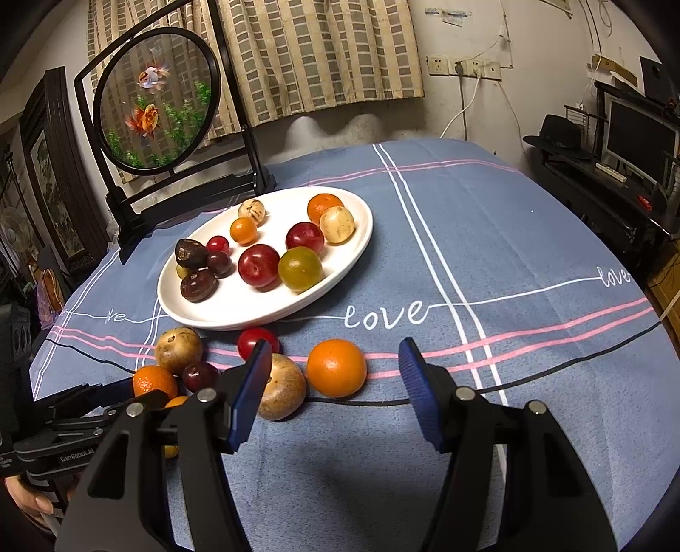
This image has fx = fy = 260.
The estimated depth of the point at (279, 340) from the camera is 8.0 in.
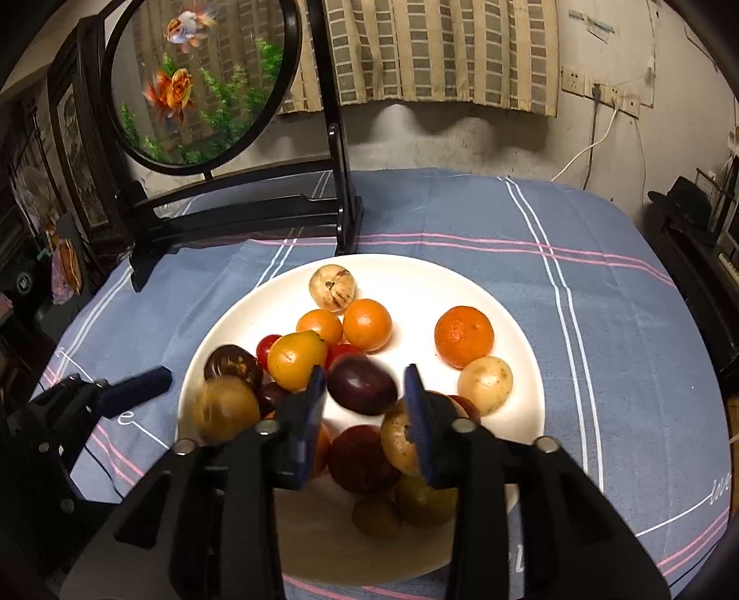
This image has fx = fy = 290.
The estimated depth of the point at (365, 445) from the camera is 5.3 in.
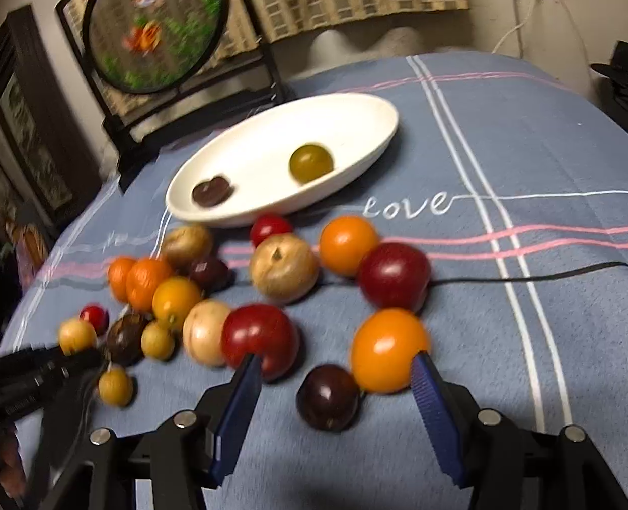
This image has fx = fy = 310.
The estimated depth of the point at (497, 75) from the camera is 13.2 in.
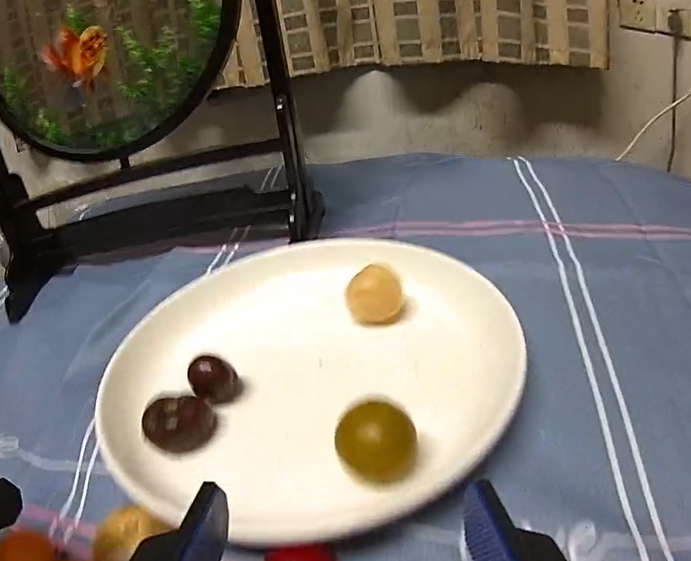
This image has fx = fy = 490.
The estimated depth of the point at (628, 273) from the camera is 12.7 in.
